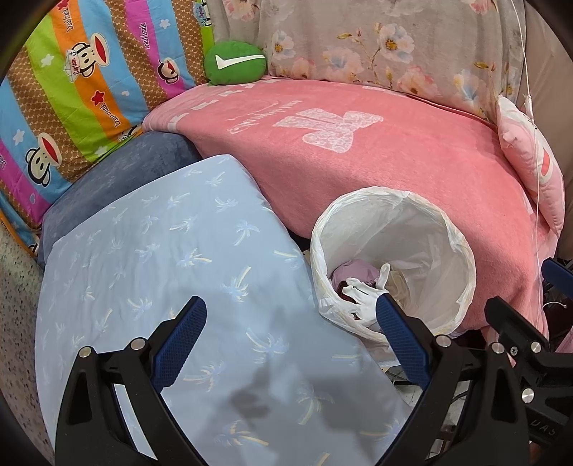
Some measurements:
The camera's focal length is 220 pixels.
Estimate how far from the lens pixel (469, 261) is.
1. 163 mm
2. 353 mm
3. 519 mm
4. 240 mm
4
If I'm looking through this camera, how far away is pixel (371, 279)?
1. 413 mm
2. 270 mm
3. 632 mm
1
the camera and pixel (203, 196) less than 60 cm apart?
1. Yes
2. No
1
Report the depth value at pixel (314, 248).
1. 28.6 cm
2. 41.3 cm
1
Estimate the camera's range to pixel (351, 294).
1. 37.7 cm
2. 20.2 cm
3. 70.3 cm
1
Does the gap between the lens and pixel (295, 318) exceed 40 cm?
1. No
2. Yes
1
